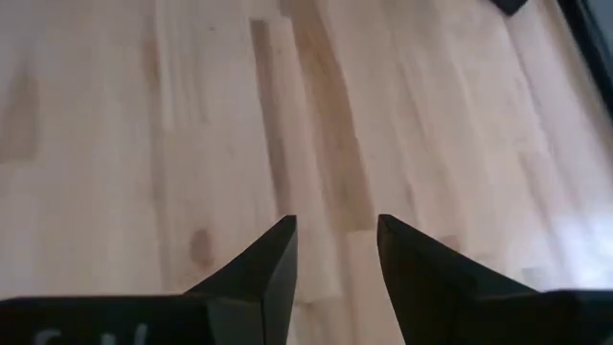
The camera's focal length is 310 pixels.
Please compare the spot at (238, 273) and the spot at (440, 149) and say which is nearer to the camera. the spot at (238, 273)
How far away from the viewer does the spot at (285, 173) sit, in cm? 27.8cm
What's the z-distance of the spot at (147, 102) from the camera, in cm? 27.1cm
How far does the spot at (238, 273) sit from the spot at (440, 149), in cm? 29.0cm
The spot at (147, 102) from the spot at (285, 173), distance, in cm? 13.6cm
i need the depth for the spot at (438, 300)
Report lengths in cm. 6.5cm
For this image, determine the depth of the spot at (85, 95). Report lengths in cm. 26.2cm
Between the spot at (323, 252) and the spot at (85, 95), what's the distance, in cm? 24.2cm
